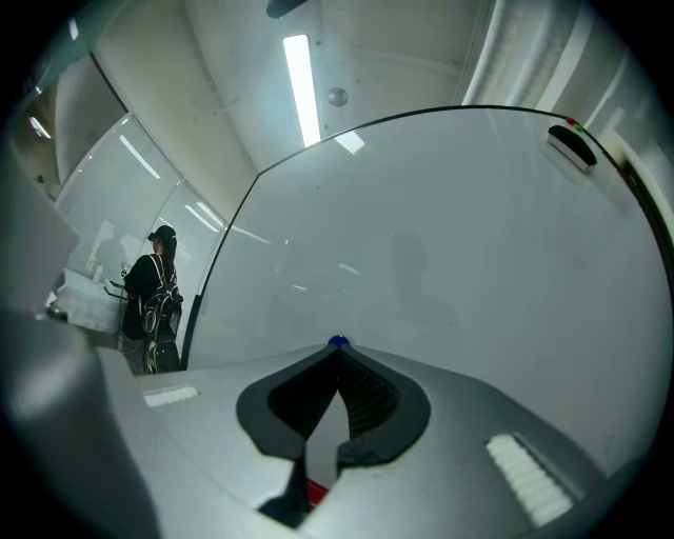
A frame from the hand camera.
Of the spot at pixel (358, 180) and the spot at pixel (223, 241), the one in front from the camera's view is the spot at pixel (358, 180).
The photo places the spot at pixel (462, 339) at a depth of 12.9cm.
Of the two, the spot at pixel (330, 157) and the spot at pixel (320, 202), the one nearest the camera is the spot at pixel (320, 202).
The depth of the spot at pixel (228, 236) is 50.3cm.
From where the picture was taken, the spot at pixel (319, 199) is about 31.9cm away.
